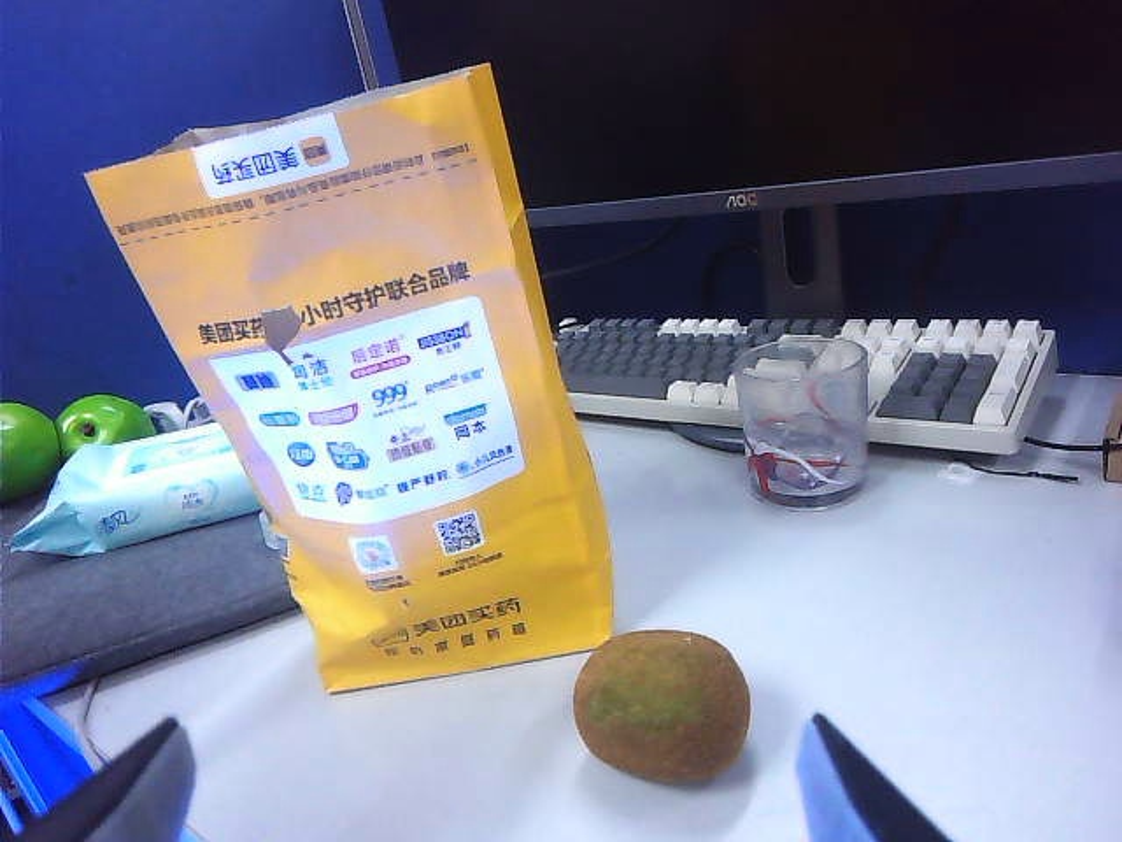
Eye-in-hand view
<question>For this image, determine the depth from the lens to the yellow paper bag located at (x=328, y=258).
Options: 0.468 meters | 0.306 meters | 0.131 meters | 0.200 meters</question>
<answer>0.306 meters</answer>
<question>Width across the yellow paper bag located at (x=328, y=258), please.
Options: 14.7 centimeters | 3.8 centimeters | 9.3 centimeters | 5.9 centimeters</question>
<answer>14.7 centimeters</answer>
